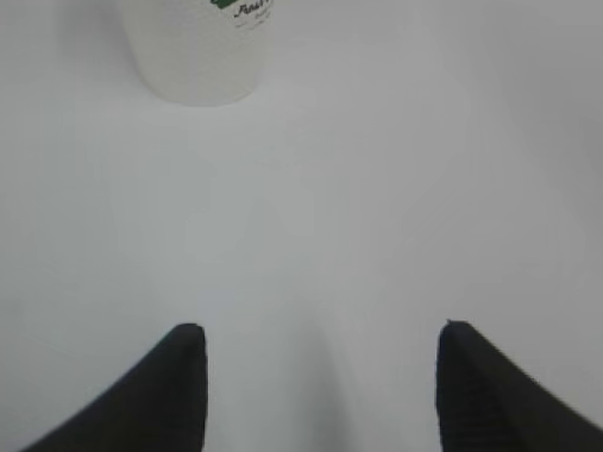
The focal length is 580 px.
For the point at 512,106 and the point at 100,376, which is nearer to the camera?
the point at 100,376

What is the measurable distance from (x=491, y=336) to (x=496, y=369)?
0.110m

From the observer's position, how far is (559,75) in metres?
0.293

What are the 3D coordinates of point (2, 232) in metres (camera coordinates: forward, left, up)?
(0.212, 0.106, -0.002)

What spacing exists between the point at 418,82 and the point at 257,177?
10.0 cm

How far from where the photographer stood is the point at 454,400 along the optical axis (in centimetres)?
10.8

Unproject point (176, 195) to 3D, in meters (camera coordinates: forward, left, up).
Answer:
(0.229, 0.049, 0.012)

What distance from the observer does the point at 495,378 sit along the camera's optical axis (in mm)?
93

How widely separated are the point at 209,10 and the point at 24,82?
9.9cm

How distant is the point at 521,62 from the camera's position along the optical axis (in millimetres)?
298

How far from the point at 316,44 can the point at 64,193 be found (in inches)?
5.66

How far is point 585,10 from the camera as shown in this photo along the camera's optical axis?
0.332 m

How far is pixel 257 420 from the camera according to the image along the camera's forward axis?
6.99 inches

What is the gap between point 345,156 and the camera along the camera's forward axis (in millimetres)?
248

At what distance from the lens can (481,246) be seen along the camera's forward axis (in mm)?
223

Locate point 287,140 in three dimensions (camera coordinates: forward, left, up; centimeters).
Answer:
(25.2, 0.6, 3.7)

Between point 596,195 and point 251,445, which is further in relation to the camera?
point 596,195

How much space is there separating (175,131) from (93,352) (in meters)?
0.103

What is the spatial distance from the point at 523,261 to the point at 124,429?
0.582ft

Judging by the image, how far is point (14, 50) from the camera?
27.4 centimetres

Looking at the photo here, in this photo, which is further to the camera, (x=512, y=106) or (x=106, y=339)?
(x=512, y=106)
